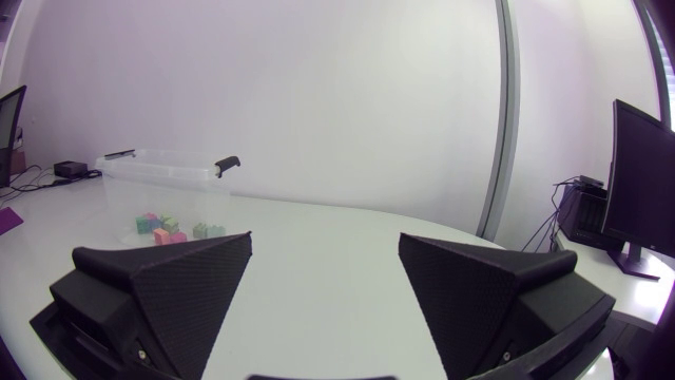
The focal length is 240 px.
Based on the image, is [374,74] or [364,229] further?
[374,74]

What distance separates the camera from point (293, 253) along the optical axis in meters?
0.467

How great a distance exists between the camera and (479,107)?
2.500ft

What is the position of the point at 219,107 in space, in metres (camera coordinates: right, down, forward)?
(-0.359, -0.235, 0.718)

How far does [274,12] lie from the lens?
2.144ft

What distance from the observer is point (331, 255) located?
0.475 m

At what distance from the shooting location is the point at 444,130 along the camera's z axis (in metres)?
0.777

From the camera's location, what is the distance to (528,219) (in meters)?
0.877

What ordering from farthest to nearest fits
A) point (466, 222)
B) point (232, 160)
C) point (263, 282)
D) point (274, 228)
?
point (466, 222), point (274, 228), point (232, 160), point (263, 282)

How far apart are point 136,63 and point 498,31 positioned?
1.498 meters

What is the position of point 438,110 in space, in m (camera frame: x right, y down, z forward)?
(0.388, -0.238, 0.760)

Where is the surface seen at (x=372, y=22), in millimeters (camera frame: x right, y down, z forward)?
(152, -525, 680)

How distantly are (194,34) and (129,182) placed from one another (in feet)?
2.064

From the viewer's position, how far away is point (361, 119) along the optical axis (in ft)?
2.482

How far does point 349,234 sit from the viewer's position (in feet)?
1.928

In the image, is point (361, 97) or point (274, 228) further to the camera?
point (361, 97)

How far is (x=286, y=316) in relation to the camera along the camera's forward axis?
291 millimetres

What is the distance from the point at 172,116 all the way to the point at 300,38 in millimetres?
522

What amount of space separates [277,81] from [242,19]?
276mm

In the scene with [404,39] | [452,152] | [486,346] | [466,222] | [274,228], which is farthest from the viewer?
[466,222]

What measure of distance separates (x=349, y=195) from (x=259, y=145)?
0.344 meters

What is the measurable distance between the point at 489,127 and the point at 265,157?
0.858 meters

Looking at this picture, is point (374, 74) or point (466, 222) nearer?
point (374, 74)
